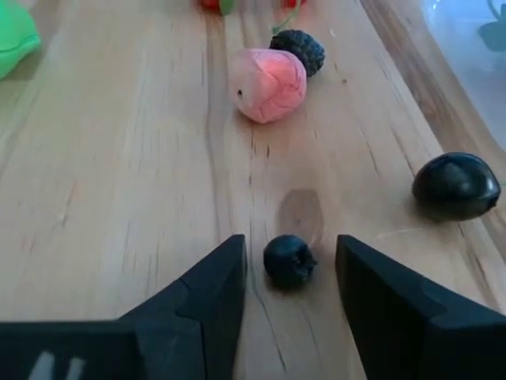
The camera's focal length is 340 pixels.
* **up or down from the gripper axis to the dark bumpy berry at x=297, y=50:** up
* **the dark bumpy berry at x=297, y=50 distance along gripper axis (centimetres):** 6.8
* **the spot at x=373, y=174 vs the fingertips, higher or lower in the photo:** higher
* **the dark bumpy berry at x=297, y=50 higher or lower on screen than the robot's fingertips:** higher
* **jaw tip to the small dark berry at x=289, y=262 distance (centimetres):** 0.8
